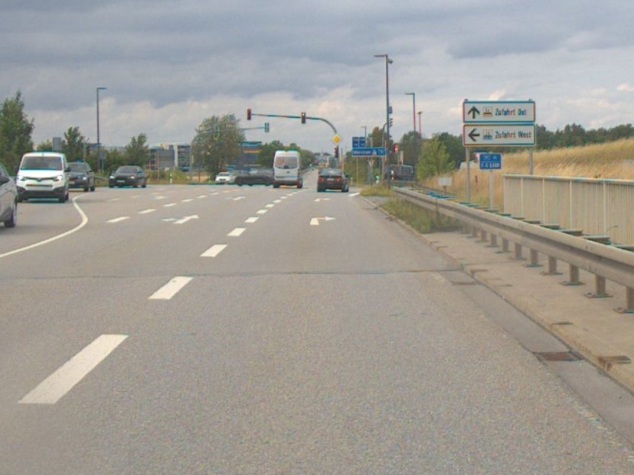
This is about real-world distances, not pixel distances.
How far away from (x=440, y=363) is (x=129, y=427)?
10.1 feet

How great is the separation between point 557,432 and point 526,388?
1214 millimetres

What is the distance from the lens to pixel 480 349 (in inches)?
404

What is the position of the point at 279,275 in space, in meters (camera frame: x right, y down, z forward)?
(-0.53, 0.51, 17.51)

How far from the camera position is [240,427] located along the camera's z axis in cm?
724

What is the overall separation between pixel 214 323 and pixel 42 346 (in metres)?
2.00

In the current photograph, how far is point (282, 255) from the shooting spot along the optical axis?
21489 millimetres

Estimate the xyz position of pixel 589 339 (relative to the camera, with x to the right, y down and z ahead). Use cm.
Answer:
(228, 81, 1034)

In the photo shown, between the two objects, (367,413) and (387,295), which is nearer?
(367,413)

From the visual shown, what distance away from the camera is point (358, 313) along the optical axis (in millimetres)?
12990

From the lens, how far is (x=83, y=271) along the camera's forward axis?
18.0 metres

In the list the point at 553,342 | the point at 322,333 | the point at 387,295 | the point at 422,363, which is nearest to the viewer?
the point at 422,363

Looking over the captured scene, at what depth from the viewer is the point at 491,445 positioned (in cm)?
678

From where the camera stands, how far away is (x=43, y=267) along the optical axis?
18756 mm

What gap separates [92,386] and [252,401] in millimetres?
1255

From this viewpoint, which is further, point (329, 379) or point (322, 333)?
point (322, 333)

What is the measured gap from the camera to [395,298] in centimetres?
1449

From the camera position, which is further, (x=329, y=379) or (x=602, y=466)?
(x=329, y=379)

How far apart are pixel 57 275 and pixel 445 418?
1085cm

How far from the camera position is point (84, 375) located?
9.07m

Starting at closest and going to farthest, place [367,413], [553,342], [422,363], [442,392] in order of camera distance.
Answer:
[367,413]
[442,392]
[422,363]
[553,342]

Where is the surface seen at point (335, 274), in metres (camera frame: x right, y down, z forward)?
(0.28, 0.50, 17.76)

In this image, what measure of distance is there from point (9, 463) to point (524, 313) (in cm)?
731
